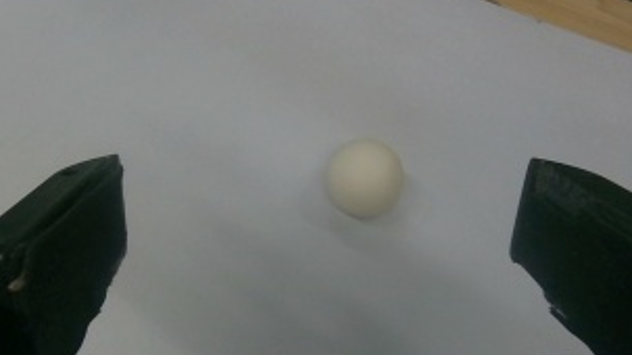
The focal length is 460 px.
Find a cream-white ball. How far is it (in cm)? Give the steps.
Location: (363, 174)
Opposite edges: (365, 140), (365, 218)
Size in pixels = 218 - 140 = 78 px
True size ≈ 3.9 cm
Depth = focal length × true size / size in pixels = 460 × 3.9 / 78 = 23.0 cm
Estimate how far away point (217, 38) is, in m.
0.330
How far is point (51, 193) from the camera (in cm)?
7.4
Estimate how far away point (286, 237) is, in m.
0.244
